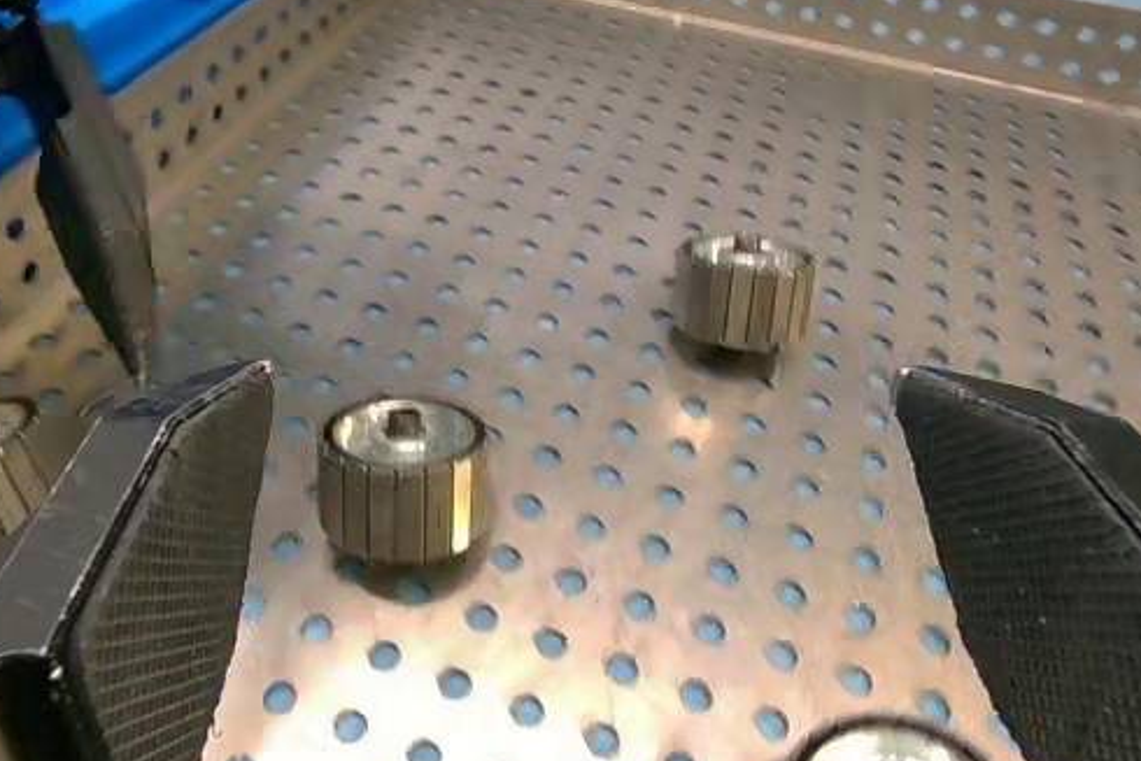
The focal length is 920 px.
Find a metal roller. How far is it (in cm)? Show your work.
Pixel: (406, 492)
Endpoints: (320, 481), (487, 481)
Size in pixels = 487 − 320 = 167 px
Physical size ≈ 3.6 cm
Depth = focal length × physical size ÷ size in pixels = 920 × 3.6 ÷ 167 = 19.8 cm
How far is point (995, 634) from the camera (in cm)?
8.4
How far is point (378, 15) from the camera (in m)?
0.40
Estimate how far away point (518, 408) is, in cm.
23.9
